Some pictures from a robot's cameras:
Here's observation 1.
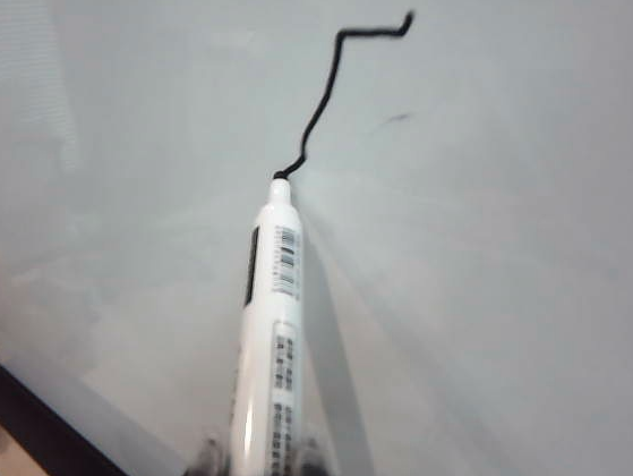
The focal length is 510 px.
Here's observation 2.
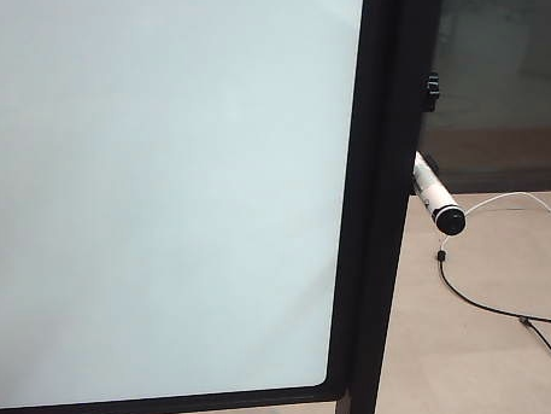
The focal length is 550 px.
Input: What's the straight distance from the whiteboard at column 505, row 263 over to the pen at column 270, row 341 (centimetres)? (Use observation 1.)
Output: 6.7 centimeters
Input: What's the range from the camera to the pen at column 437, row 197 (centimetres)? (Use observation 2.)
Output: 29.3 centimeters
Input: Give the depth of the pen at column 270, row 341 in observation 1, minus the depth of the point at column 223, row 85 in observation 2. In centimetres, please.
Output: -17.9 centimeters
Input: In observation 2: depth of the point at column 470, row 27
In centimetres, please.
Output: 193.8 centimeters
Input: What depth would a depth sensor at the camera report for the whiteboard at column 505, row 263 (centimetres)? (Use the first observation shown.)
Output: 13.9 centimeters
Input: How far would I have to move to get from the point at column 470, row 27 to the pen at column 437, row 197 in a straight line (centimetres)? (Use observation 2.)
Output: 186.4 centimeters
